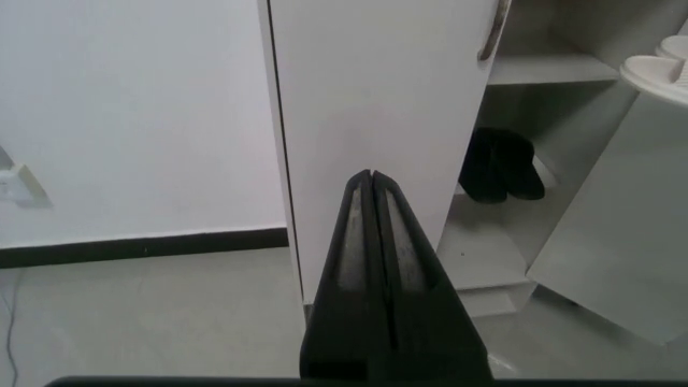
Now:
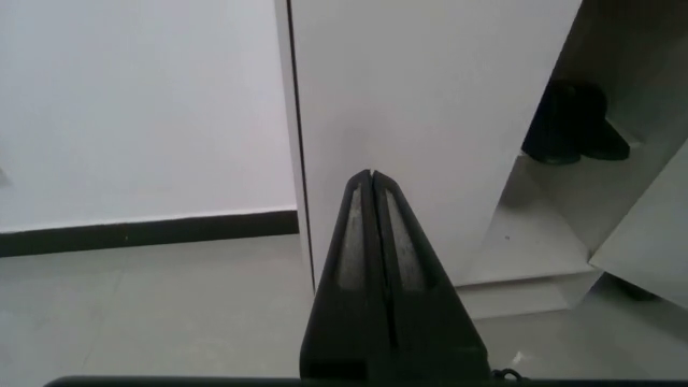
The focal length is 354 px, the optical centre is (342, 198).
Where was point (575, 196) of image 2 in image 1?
[518, 220]
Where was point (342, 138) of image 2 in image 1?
[320, 192]
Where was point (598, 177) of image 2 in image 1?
[532, 207]
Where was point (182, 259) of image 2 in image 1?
[193, 268]
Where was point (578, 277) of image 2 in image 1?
[521, 287]
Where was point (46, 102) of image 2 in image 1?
[89, 144]
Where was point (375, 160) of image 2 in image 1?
hidden
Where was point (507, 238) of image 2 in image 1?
[462, 254]
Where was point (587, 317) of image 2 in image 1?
[530, 319]
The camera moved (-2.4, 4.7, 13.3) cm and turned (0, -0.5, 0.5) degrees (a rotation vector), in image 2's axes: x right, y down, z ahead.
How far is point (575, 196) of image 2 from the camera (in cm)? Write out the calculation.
Same point in image 1: (518, 220)
Lens distortion: small
With the camera's turn undone = (518, 220) rotated by (0, 0.5, -0.5) degrees = (522, 219)
Parallax in x = 522 - 575 = -53 px
Pixels from centre = 522 - 342 = 180 px
Depth = (focal length * move right - pixels from centre * move ahead) / parallax = (354 * (-2.4) - 180 * 13.3) / (-53) = (-849.6 - 2394) / (-53) = -3243.6 / (-53) = 61.2 cm
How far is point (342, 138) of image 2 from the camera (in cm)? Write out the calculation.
Same point in image 1: (320, 192)
Lens distortion: small
With the camera's turn undone = (320, 192) rotated by (0, 0.5, -0.5) degrees = (323, 192)
Parallax in y = 192 - 138 = 54 px
Pixels from centre = 192 - 198 = -6 px
Depth = (focal length * move down - pixels from centre * move ahead) / parallax = (354 * 4.7 - (-6) * 13.3) / 54 = (1663.8 - (-79.8)) / 54 = 1743.6 / 54 = 32.3 cm
